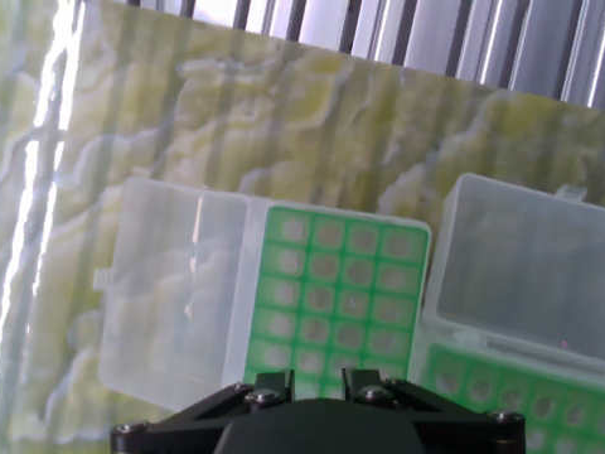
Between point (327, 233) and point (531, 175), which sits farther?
point (531, 175)

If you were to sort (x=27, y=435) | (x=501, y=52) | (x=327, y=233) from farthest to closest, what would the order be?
1. (x=27, y=435)
2. (x=501, y=52)
3. (x=327, y=233)

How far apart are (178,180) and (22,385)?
0.196 m

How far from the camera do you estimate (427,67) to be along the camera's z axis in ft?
1.355

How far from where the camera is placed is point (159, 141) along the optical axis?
42.6cm

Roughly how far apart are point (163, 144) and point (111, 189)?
5.1cm

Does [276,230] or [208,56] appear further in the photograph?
[208,56]

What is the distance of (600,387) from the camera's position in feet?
0.942

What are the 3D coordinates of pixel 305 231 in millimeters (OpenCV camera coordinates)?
(2, 2, 290)

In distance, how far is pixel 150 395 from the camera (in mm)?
437

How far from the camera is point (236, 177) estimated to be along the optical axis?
0.424m

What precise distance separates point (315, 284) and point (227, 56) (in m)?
0.210

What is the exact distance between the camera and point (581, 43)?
1.332 feet

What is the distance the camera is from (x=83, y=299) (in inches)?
17.22

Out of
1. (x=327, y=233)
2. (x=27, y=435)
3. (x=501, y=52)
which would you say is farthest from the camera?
(x=27, y=435)

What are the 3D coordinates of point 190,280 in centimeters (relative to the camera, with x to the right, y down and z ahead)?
(-8.3, 4.0, 42.9)

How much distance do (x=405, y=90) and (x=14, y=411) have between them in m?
0.380

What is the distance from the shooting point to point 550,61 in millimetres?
408

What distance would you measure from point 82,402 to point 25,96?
0.232 m

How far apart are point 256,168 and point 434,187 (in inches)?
5.20

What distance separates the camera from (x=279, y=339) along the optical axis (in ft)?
0.963

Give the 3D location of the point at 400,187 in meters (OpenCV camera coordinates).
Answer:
(0.072, -0.029, 0.417)

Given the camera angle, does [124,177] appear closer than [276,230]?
No
